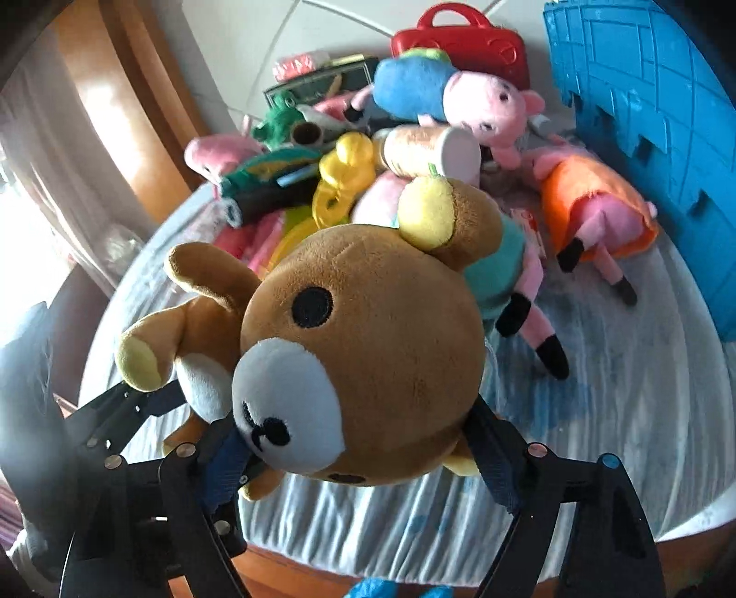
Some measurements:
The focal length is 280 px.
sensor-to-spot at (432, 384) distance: 7.8 cm
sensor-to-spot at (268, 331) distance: 8.0 cm
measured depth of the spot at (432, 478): 14.5 cm
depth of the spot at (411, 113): 26.0 cm
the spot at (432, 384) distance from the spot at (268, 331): 5.0 cm
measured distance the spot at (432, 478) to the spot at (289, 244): 21.1 cm
